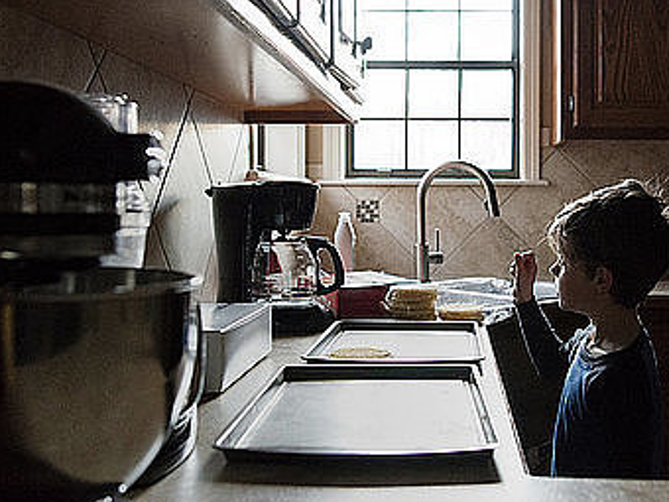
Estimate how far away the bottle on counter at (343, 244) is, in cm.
359.6
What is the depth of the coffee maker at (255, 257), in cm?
190.5
